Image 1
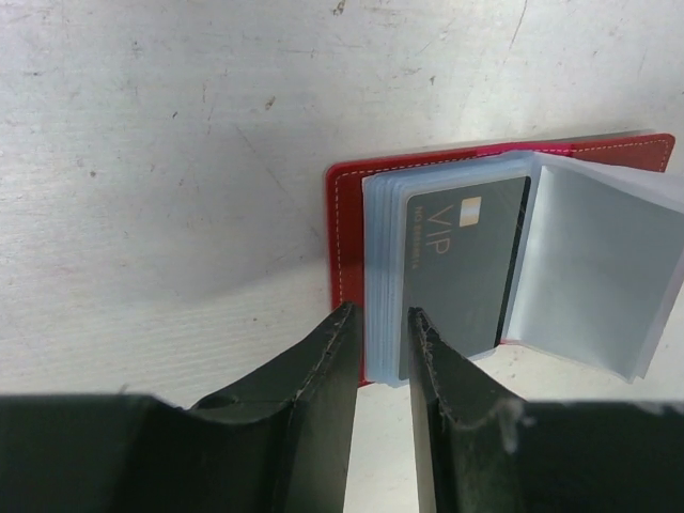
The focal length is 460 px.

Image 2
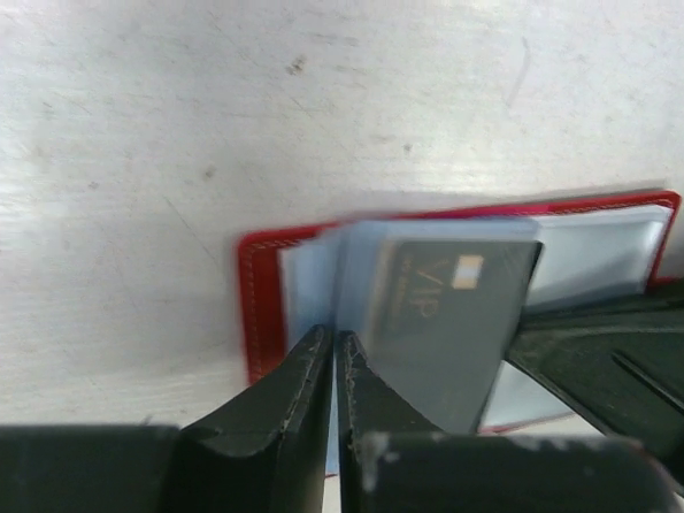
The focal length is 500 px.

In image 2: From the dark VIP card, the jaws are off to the left as seen in the photo.
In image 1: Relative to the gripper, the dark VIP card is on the right.
